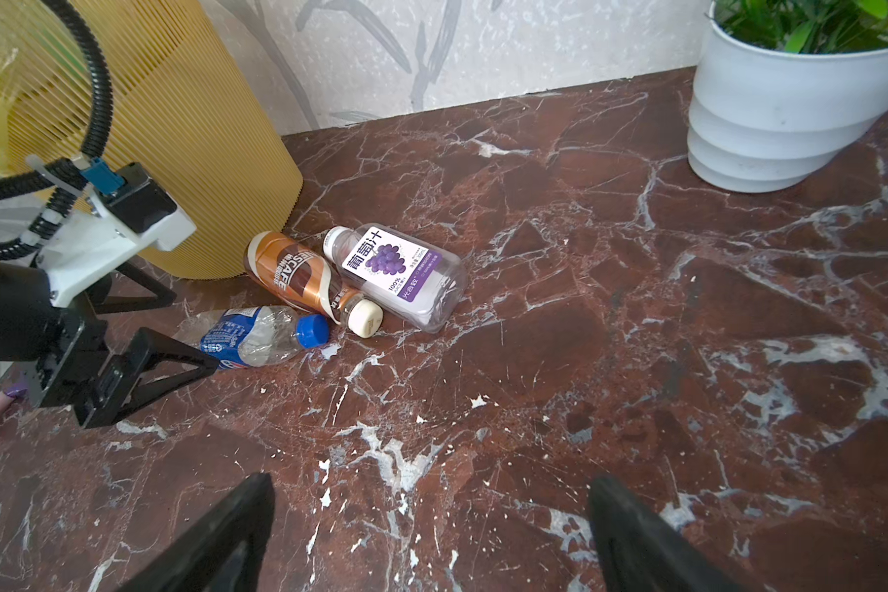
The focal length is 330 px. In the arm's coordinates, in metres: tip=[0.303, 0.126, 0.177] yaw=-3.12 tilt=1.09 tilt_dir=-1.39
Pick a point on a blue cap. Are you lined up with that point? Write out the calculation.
Blue cap: pixel (311, 325)
Spot straight below the gripper: (497, 518)
Error right in the image ≈ -0.152 m
Error up in the image ≈ 0.148 m
Image right, in the arm's axes = (cos(yaw), sin(yaw)) = (cos(-3.12), sin(-3.12)) = (-1.000, -0.022)
Image up, in the arm's axes = (-sin(yaw), cos(yaw)) = (0.022, -1.000)
Move = error right × image right + error up × image up = -0.152 × (-1.000, -0.022) + 0.148 × (0.022, -1.000) = (0.155, -0.145) m
Target = tip + move = (0.303, 0.126) + (0.155, -0.145) = (0.458, -0.019) m
Distance to move = √(0.155² + (-0.145)²) = 0.212 m
Lined up (within 0.02 m)? 0.212 ≥ 0.02, so no
